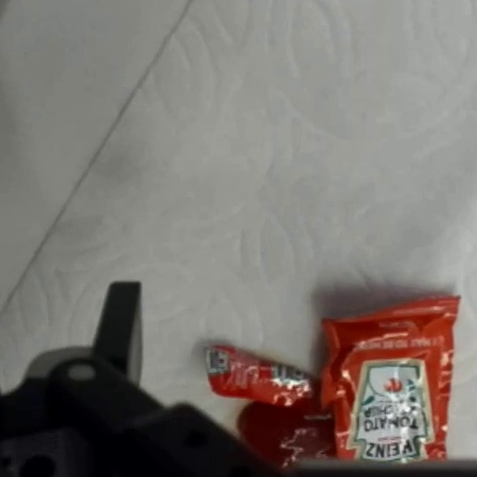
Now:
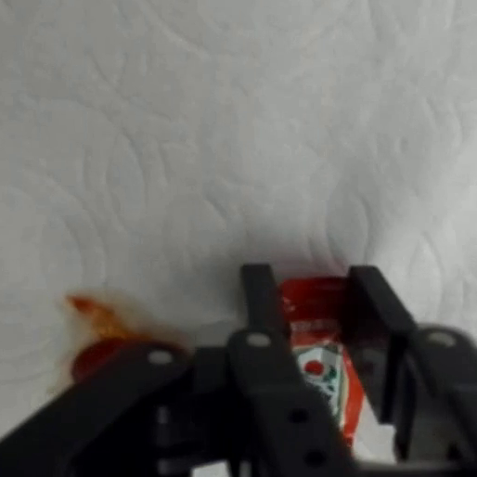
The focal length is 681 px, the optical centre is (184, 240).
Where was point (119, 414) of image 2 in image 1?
on the gripper
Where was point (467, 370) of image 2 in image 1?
on the gripper
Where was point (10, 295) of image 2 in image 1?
[181, 359]
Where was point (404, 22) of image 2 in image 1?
out of view
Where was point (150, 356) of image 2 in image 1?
on the gripper
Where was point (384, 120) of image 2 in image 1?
out of view
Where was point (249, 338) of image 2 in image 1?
on the gripper
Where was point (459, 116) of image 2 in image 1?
out of view
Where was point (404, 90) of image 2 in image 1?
out of view
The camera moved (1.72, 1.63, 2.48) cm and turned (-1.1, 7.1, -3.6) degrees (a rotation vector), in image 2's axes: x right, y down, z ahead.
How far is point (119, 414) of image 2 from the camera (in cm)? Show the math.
In image 1: it moves with the camera, so can't triangulate
Estimated depth ≈ 10.4 cm
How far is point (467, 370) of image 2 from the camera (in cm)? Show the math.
In image 1: it moves with the camera, so can't triangulate
Estimated depth ≈ 11.6 cm
